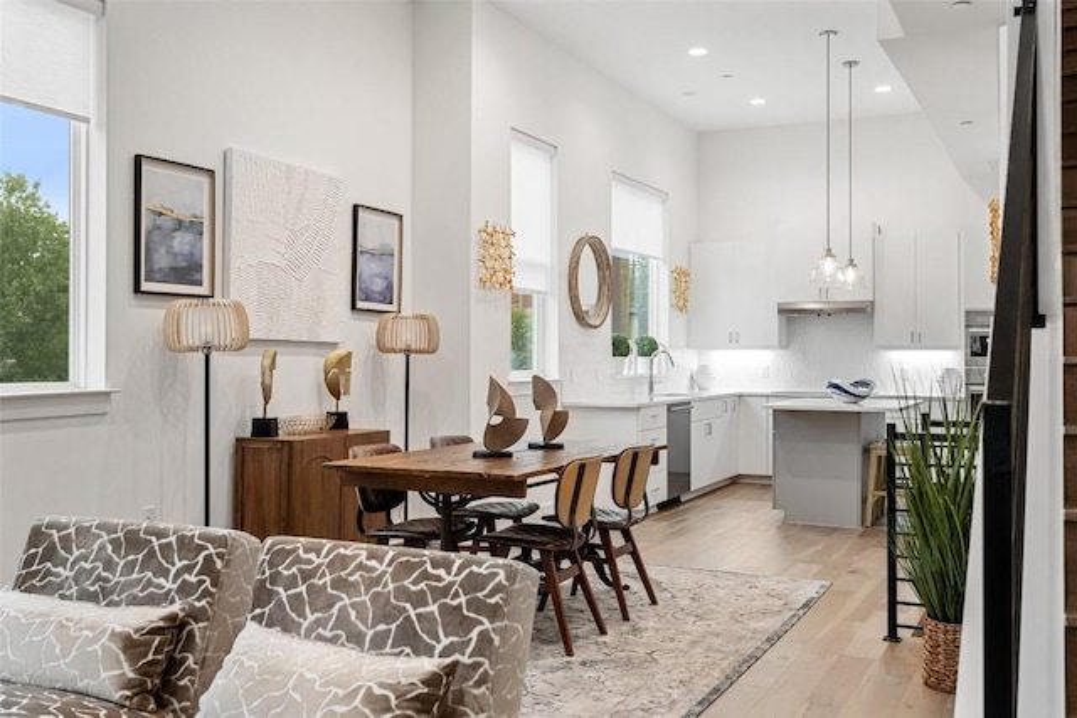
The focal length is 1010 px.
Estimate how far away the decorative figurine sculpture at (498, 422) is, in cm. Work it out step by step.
Opposite edges: (494, 376), (476, 458)
True span ≈ 39.6 cm
Span in pixels = sqrt((494 - 476)^2 + (458 - 376)^2) = 84 px
Depth = focal length * true span / span in pixels = 1010 * 39.6 / 84 = 476.1 cm
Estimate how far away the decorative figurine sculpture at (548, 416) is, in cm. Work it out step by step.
Opposite edges: (538, 375), (536, 448)
True span ≈ 37.0 cm
Span in pixels = sqrt((538 - 536)^2 + (448 - 375)^2) = 73 px
Depth = focal length * true span / span in pixels = 1010 * 37.0 / 73 = 511.9 cm
